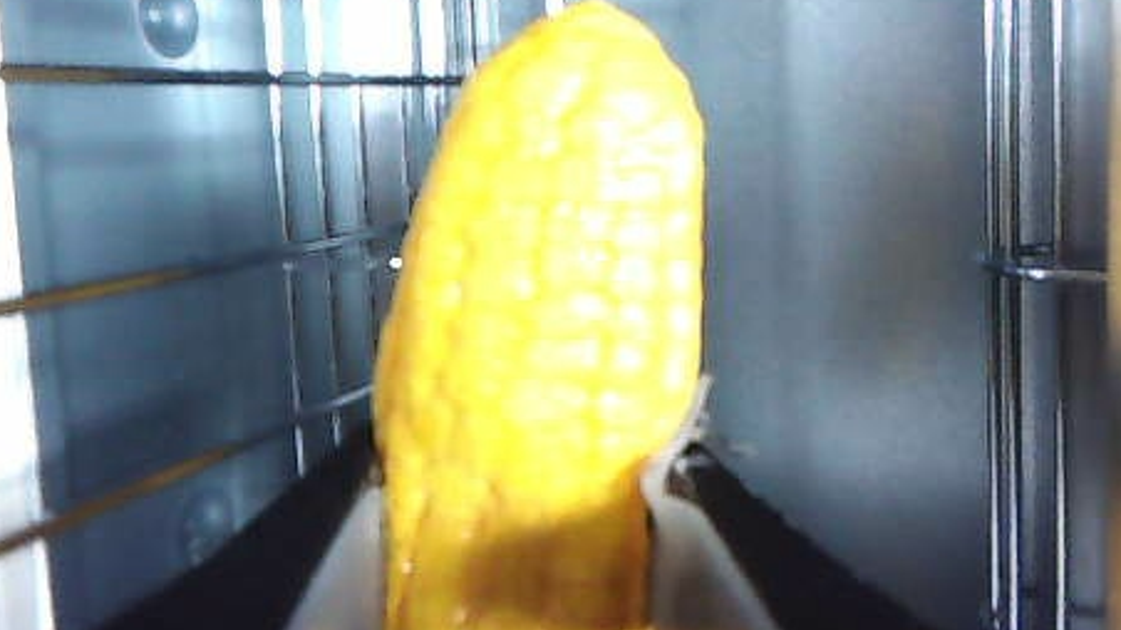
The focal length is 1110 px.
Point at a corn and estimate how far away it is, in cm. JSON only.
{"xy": [536, 370], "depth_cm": 11.4}
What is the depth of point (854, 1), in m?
0.28
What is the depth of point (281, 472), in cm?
27.3
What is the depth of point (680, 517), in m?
0.11
